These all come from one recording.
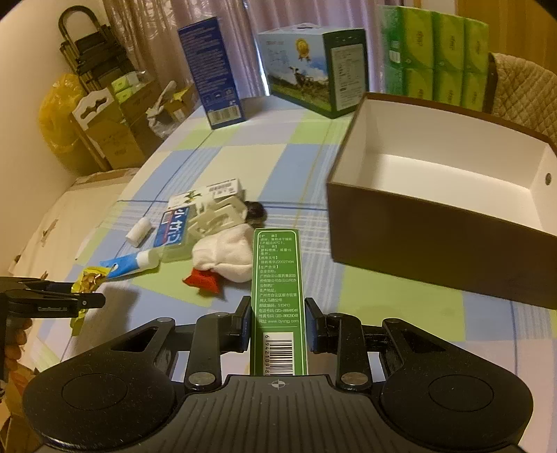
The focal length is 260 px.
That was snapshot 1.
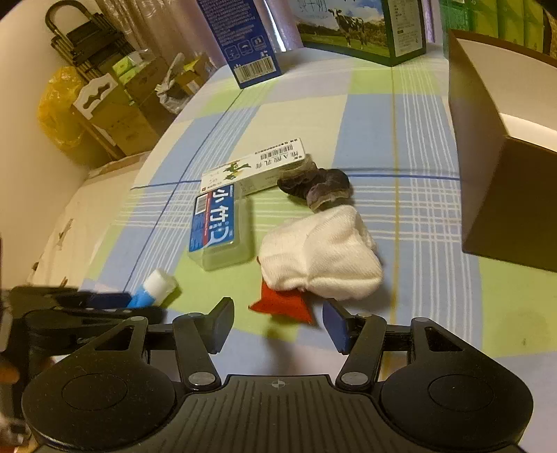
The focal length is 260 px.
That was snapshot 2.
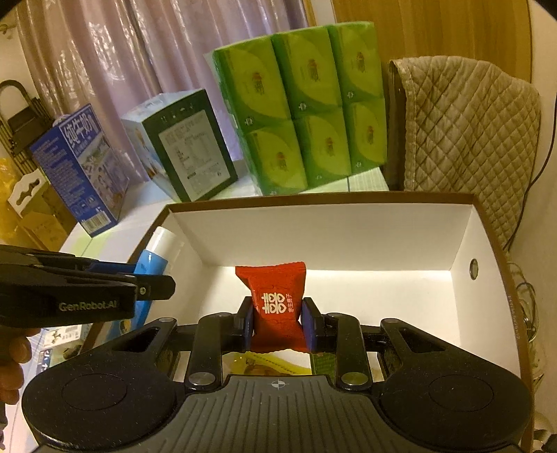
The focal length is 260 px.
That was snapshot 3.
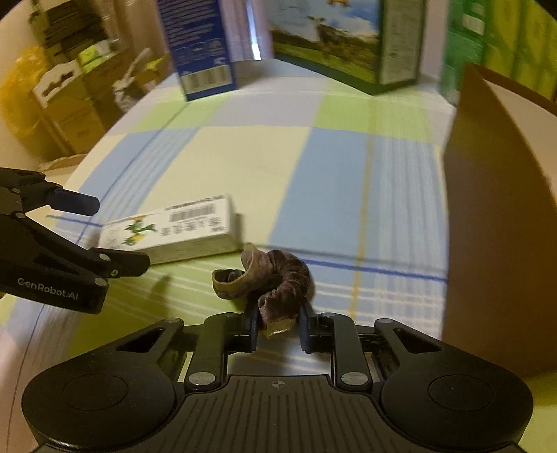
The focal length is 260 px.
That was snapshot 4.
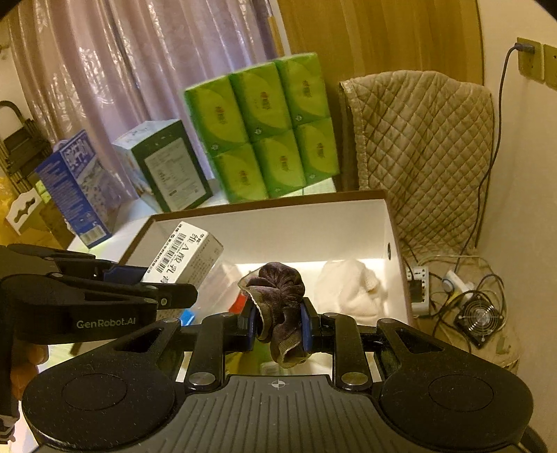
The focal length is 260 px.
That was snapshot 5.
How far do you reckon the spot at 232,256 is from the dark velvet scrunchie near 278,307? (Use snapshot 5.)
That's roughly 30.2 cm.

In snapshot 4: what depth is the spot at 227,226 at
Maybe 17.9 cm.

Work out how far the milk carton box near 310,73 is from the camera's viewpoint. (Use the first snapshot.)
Estimated at 47.9 cm.

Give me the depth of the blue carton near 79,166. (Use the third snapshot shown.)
That's 41.1 cm.

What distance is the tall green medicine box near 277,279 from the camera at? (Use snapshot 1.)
Approximately 13.2 cm.

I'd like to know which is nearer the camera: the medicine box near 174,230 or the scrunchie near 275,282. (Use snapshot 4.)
It looks like the scrunchie is nearer.

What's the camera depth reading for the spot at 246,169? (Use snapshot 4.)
25.0 cm from the camera.

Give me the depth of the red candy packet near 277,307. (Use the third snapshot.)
The depth is 11.3 cm.

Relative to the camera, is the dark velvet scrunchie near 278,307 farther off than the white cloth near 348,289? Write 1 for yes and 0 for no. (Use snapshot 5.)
0

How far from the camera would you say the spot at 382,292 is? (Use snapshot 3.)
It's about 27.6 cm away.

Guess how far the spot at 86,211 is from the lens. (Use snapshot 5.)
52.7 cm from the camera.

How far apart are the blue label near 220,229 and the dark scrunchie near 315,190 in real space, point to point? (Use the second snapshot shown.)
Around 9.3 cm, point to point.

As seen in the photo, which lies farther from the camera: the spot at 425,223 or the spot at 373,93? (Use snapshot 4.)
The spot at 373,93 is farther.

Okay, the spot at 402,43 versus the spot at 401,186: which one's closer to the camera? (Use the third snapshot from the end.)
The spot at 402,43 is closest.

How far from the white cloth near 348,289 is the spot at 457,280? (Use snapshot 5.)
I get 48.1 cm.

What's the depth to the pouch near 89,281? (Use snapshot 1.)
Roughly 28.8 cm.

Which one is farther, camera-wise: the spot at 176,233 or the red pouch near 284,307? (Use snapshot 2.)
I'd go with the spot at 176,233.

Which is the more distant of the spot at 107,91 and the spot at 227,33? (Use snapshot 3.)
My answer is the spot at 107,91.

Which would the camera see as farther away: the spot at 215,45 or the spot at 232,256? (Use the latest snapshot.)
Farther: the spot at 215,45

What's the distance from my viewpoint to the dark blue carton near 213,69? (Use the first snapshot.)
Somewhere near 47.6 cm.

